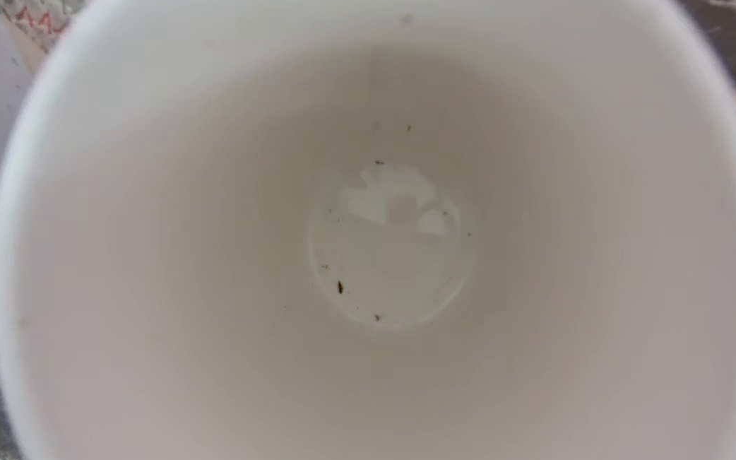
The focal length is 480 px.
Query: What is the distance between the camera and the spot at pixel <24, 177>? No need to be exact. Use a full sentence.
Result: The spot at pixel <24, 177> lies at roughly 2 in from the camera.
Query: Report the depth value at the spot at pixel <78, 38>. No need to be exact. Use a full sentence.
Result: The camera's distance to the spot at pixel <78, 38> comes out to 2 in.
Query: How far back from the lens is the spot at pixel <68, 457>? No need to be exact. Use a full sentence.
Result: The camera is separated from the spot at pixel <68, 457> by 2 in.
